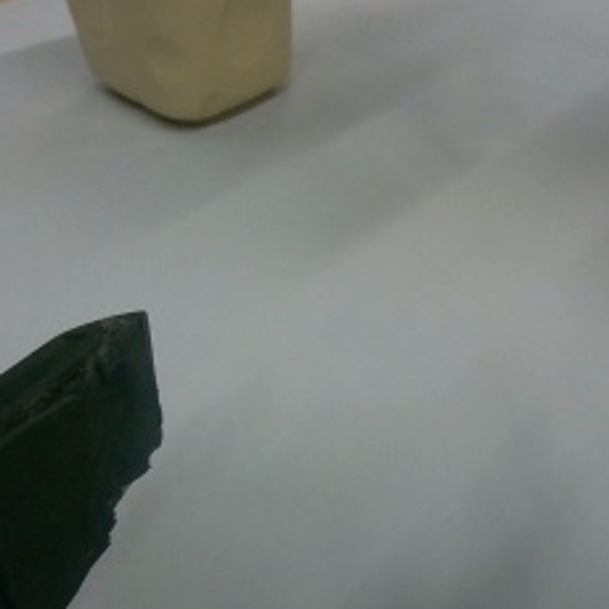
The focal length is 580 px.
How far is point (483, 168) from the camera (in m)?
0.274
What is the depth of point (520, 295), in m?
0.219
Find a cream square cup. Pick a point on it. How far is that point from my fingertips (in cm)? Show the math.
Where the fingertips would meet: pixel (435, 353), depth ≈ 11.4 cm
Cream square cup: pixel (189, 54), depth ≈ 24.5 cm
Ahead = object depth - fingertip depth = 24.5 - 11.4 = 13.1 cm
Right of the fingertips ≈ -9.4 cm
Down from the fingertips ≈ -12.0 cm
Distance = sqrt(ahead^2 + right^2 + down^2) = sqrt(13.1^2 + (-9.4)^2 + (-12.0)^2) = 20.1 cm
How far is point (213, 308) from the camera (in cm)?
20.1
